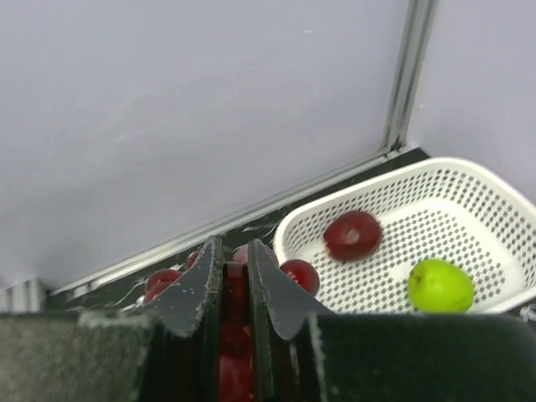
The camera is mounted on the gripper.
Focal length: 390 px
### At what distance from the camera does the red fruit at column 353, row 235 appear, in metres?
0.554 m

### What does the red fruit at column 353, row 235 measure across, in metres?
0.081 m

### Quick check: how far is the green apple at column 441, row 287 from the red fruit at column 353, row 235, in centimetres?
12.9 cm

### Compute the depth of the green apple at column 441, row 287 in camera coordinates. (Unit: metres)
0.486 m

